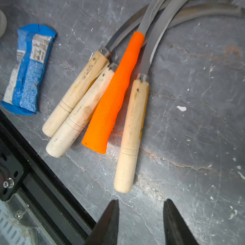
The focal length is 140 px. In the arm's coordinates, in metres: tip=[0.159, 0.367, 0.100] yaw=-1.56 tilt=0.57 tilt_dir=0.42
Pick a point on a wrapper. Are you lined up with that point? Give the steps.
Wrapper: pixel (29, 69)
Going straight down, the gripper lands at: (159, 173)
Gap right in the picture ~ -0.192 m
Gap up in the picture ~ 0.134 m
Picture right, in the arm's axes = (cos(yaw), sin(yaw)) = (cos(-1.56), sin(-1.56)) = (0.011, -1.000)
Picture up, in the arm's axes = (-sin(yaw), cos(yaw)) = (1.000, 0.011)
Move = gap right * picture right + gap up * picture up = -0.192 * (0.011, -1.000) + 0.134 * (1.000, 0.011) = (0.132, 0.193) m
Target = tip + move = (0.159, 0.367) + (0.132, 0.193) = (0.291, 0.560) m
Length of the move = sqrt(0.132**2 + 0.193**2) = 0.234 m
Lined up (within 0.02 m)? 0.234 >= 0.02, so no
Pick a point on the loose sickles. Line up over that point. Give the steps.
Loose sickles: pixel (106, 98)
Going straight down, the gripper lands at: (159, 173)
Gap right in the picture ~ -0.060 m
Gap up in the picture ~ 0.086 m
Picture right, in the arm's axes = (cos(yaw), sin(yaw)) = (cos(-1.56), sin(-1.56)) = (0.011, -1.000)
Picture up, in the arm's axes = (-sin(yaw), cos(yaw)) = (1.000, 0.011)
Move = gap right * picture right + gap up * picture up = -0.060 * (0.011, -1.000) + 0.086 * (1.000, 0.011) = (0.085, 0.061) m
Target = tip + move = (0.159, 0.367) + (0.085, 0.061) = (0.244, 0.428) m
Length of the move = sqrt(0.085**2 + 0.061**2) = 0.105 m
Lined up already (within 0.02 m)? 0.105 >= 0.02, so no
